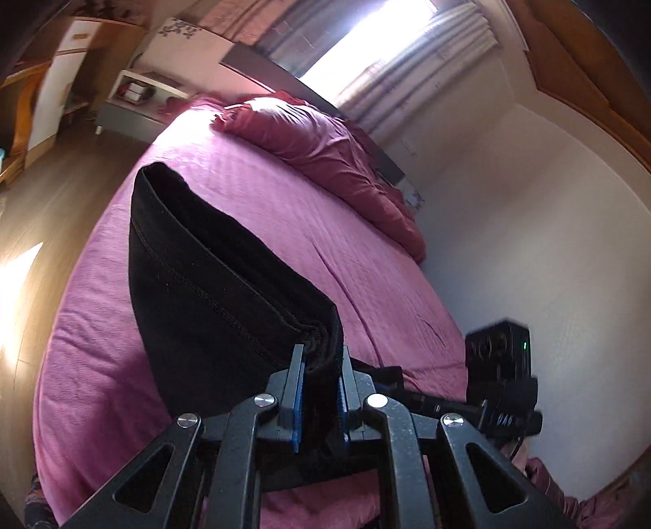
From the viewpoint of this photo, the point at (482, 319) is 177 cm away.
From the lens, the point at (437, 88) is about 147 cm away.
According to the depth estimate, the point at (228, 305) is 14 cm from the camera.
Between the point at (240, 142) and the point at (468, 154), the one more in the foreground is the point at (240, 142).
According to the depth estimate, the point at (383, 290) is 83 cm from the camera.
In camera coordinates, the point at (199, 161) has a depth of 55 cm.
